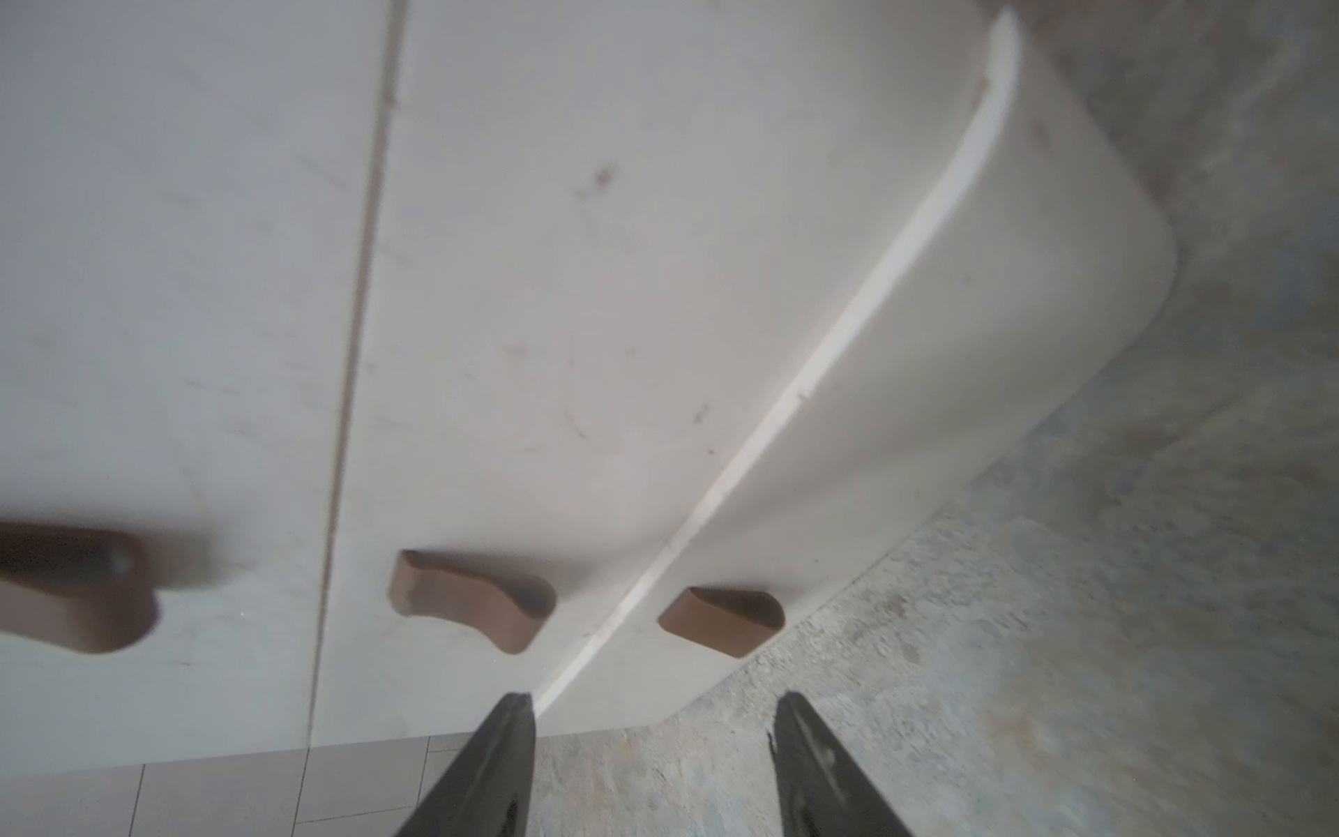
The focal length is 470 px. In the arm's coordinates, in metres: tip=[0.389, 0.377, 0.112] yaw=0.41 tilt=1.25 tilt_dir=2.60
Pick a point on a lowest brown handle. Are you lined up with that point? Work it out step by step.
Lowest brown handle: at (721, 619)
Where the gripper would land if lowered straight down: (928, 697)
Gap right in the image: about -0.031 m
Gap up in the image: about 0.020 m
Image right, in the arm's axes = (cos(yaw), sin(yaw)) = (cos(0.41), sin(0.41)) = (0.917, 0.399)
Image up, in the arm's axes = (-sin(yaw), cos(yaw)) = (-0.399, 0.917)
Move = gap right * image right + gap up * image up = -0.031 * (0.917, 0.399) + 0.020 * (-0.399, 0.917) = (-0.036, 0.006) m
New position = tip + move = (0.389, 0.377) + (-0.036, 0.006) = (0.353, 0.383) m
Length of the move = sqrt((-0.036)^2 + 0.006^2) = 0.036 m
Lined up (within 0.02 m)? 0.036 >= 0.02, so no
